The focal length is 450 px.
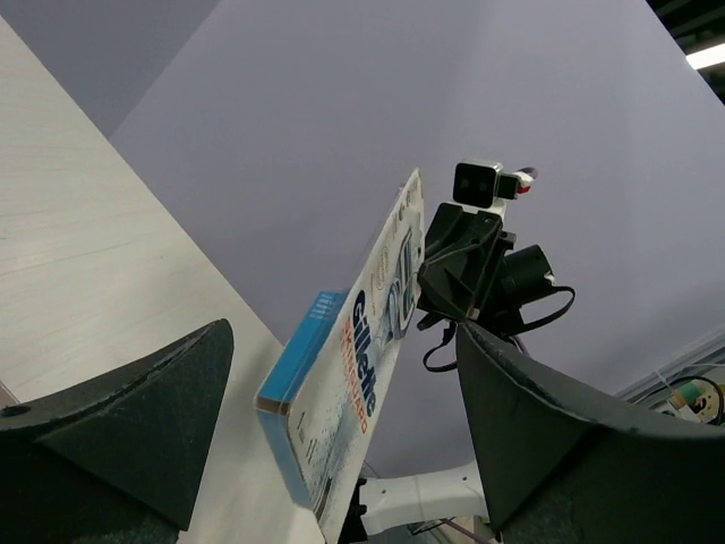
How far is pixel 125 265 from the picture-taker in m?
0.298

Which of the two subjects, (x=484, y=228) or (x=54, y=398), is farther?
(x=484, y=228)

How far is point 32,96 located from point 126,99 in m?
0.577

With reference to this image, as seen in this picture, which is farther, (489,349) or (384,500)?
(384,500)

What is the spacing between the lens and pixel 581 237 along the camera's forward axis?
804 mm

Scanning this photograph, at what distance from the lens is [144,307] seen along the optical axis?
0.947 feet

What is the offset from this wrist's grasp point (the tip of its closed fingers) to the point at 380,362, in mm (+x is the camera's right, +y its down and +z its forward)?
(16, 29, 91)

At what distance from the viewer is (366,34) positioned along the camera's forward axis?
77.4 centimetres

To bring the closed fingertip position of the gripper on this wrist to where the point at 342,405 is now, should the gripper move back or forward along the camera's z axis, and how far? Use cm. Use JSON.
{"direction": "forward", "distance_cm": 4.1}

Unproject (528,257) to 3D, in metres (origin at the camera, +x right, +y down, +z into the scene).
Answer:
(0.175, -0.020, 0.462)

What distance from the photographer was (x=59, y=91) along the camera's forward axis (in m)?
0.362

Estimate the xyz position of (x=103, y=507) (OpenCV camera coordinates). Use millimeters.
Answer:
(-43, 39, 74)

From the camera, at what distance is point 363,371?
0.700ft

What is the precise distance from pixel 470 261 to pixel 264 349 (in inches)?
7.57

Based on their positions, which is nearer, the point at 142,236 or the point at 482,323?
the point at 142,236

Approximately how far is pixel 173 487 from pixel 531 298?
16.71 inches

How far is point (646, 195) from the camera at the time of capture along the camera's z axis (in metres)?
0.768

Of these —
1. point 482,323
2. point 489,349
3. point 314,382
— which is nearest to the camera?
point 489,349

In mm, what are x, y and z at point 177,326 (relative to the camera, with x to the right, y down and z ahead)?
(-124, 34, 301)

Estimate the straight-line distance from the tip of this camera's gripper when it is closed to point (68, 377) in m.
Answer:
0.161

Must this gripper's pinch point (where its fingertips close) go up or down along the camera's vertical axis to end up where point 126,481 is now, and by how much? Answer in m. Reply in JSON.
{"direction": "down", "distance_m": 0.021}

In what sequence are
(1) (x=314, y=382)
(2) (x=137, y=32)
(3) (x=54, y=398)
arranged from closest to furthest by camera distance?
(3) (x=54, y=398) → (1) (x=314, y=382) → (2) (x=137, y=32)

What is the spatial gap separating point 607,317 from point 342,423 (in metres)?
0.799

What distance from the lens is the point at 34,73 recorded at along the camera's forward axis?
35.2 cm

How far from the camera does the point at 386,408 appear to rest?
95.5cm

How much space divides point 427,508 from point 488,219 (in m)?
0.440

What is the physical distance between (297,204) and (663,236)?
67.0 centimetres
